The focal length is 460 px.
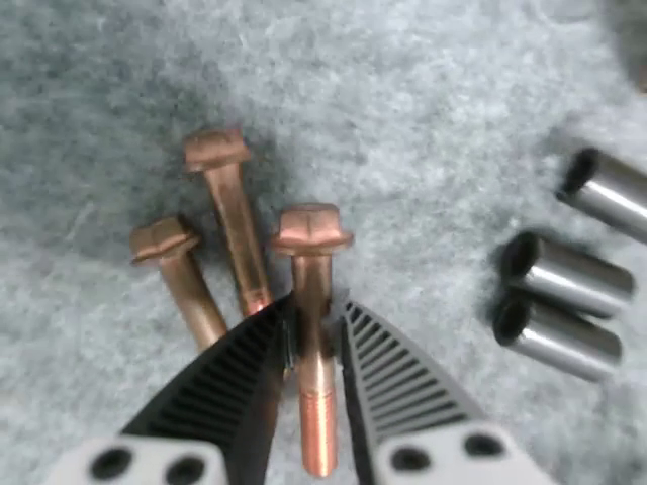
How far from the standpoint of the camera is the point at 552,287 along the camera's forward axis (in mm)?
133

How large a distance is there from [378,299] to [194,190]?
0.06m

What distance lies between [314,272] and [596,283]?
8.3 cm

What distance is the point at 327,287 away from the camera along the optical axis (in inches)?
4.68

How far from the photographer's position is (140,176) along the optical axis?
129 millimetres

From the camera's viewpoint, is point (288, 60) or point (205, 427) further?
point (288, 60)

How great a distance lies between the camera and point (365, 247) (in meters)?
0.14

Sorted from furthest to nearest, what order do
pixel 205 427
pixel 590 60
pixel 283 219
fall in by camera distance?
pixel 590 60
pixel 283 219
pixel 205 427

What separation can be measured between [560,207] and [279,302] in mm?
93

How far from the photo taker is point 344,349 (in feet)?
0.36

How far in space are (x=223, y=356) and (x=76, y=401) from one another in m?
0.06

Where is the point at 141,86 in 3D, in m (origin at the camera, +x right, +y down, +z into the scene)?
(-0.050, -0.043, 0.125)

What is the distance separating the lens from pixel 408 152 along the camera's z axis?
0.14 meters

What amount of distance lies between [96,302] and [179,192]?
40 mm

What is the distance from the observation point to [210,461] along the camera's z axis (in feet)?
0.23

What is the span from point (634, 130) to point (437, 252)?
0.07 metres

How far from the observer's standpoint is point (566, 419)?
15.5 centimetres

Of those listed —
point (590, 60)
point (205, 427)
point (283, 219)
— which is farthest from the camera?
point (590, 60)

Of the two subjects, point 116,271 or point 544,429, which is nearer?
point 116,271

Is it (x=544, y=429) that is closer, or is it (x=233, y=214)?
(x=233, y=214)

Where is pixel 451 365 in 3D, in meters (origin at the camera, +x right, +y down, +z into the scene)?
(0.042, 0.040, 0.148)

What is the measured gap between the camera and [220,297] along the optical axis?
0.14 m

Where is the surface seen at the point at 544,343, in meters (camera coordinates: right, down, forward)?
(0.065, 0.029, 0.134)
